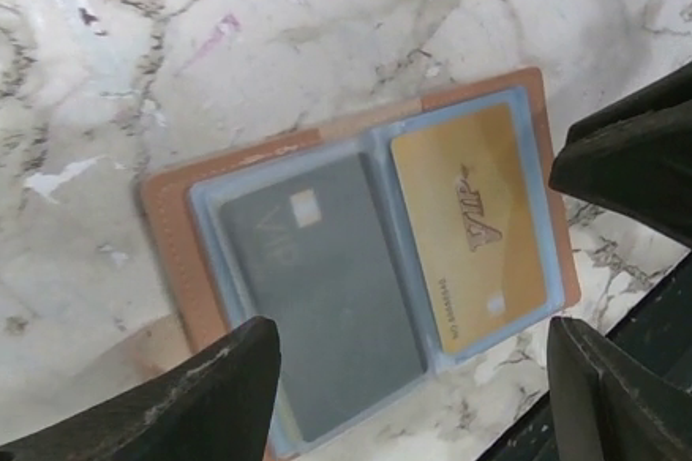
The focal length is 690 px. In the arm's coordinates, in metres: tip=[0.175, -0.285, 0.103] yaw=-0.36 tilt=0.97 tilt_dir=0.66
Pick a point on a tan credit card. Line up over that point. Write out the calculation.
Tan credit card: at (458, 158)
Spot straight below the gripper: (261, 288)
Error right in the picture ≈ 0.078 m
Error up in the picture ≈ 0.041 m
Picture right, in the arm's axes = (cos(yaw), sin(yaw)) = (cos(-0.36), sin(-0.36)) = (0.936, -0.352)
Picture up, in the arm's axes = (-sin(yaw), cos(yaw)) = (0.352, 0.936)
Move = error right * picture right + error up * picture up = 0.078 * (0.936, -0.352) + 0.041 * (0.352, 0.936) = (0.087, 0.011) m
Goal = tip + move = (0.175, -0.285) + (0.087, 0.011) = (0.262, -0.274) m
Length of the move = sqrt(0.087^2 + 0.011^2) = 0.088 m
Already lined up (within 0.02 m)? 0.088 >= 0.02, so no
